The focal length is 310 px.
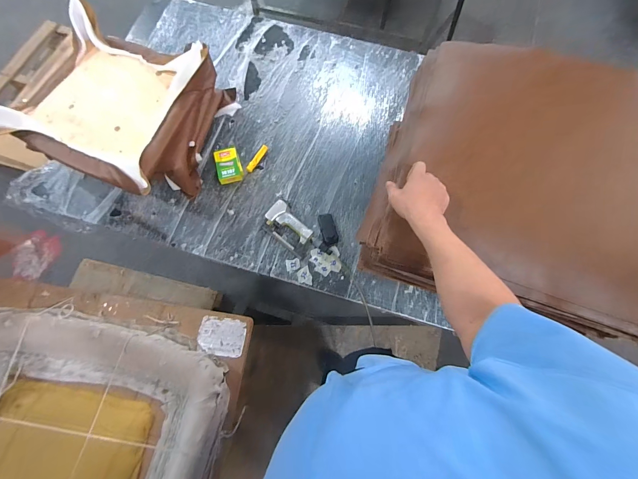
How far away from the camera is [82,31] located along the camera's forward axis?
3.091 ft

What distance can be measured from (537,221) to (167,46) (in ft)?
4.809

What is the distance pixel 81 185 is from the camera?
3.561 ft

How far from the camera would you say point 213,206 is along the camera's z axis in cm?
106.7

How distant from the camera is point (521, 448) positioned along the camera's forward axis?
189 millimetres

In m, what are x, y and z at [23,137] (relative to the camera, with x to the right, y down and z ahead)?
(-0.888, -0.306, 0.919)

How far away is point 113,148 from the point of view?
889 millimetres

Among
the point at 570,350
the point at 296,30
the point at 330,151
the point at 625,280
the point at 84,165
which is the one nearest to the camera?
the point at 570,350

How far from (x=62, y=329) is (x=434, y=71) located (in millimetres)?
997

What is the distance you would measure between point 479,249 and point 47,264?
2.222 meters

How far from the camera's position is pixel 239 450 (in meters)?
1.226

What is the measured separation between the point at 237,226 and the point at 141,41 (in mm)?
958

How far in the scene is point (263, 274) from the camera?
1.000 meters

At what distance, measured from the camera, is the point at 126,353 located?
1.920 feet

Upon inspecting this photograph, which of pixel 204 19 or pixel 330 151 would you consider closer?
pixel 330 151

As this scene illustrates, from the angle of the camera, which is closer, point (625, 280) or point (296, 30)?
point (625, 280)

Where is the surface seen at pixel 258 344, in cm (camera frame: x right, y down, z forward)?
(-28.0, 48.3, 140.6)

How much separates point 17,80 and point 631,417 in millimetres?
2972

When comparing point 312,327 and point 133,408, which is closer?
point 133,408

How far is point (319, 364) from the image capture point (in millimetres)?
1278

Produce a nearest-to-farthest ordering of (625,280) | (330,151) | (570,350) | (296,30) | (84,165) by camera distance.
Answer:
(570,350)
(625,280)
(84,165)
(330,151)
(296,30)

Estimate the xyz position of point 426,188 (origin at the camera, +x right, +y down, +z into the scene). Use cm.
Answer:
(19.9, -9.5, 56.5)

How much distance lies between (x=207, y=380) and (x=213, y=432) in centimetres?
10.0
